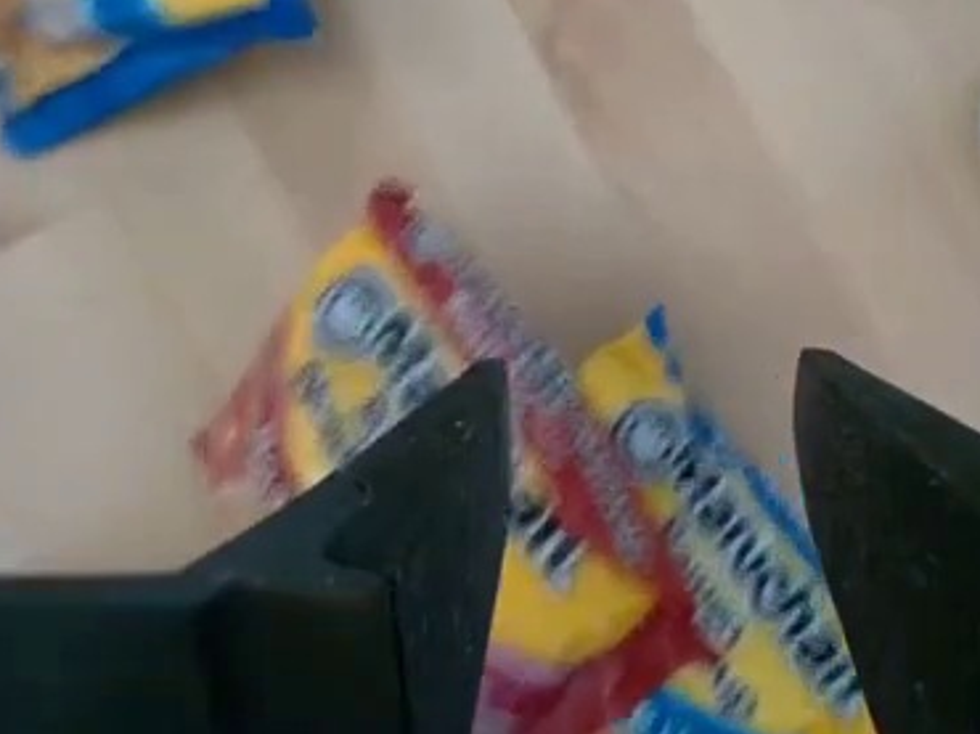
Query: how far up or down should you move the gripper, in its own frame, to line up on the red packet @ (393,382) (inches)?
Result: Down: 1.7 in
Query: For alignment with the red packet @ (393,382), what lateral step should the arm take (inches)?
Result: Left: 2.1 in
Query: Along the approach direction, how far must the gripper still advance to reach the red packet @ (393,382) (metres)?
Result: 0.090 m
